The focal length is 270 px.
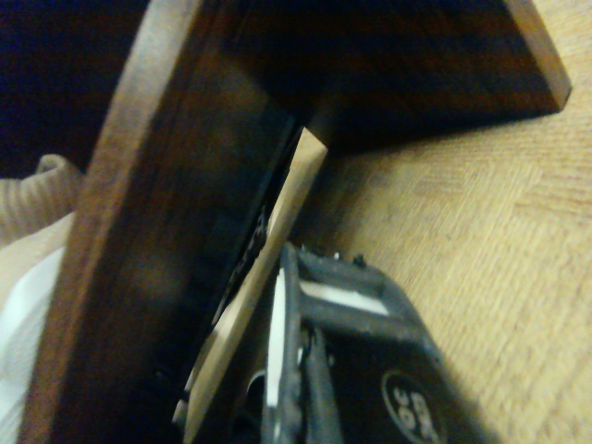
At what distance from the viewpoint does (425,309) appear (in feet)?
0.340

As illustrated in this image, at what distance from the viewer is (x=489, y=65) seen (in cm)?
9.5
